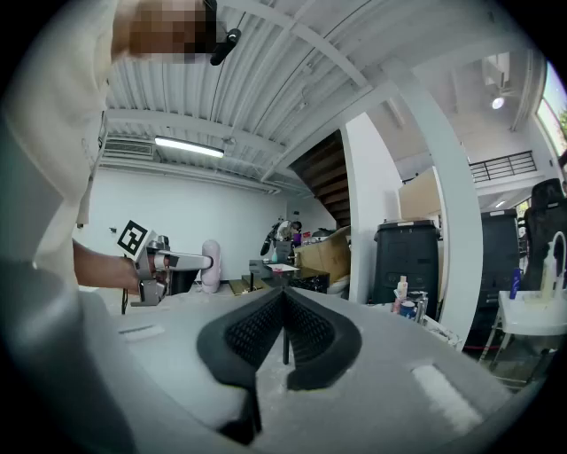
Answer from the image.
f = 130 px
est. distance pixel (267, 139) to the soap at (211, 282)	2.5 m
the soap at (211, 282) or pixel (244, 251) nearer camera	the soap at (211, 282)
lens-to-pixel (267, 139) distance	2.1 m
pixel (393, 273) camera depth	0.9 m
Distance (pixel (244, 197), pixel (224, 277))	2.1 m
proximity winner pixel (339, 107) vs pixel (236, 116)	pixel (339, 107)
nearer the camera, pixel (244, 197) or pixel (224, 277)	pixel (224, 277)
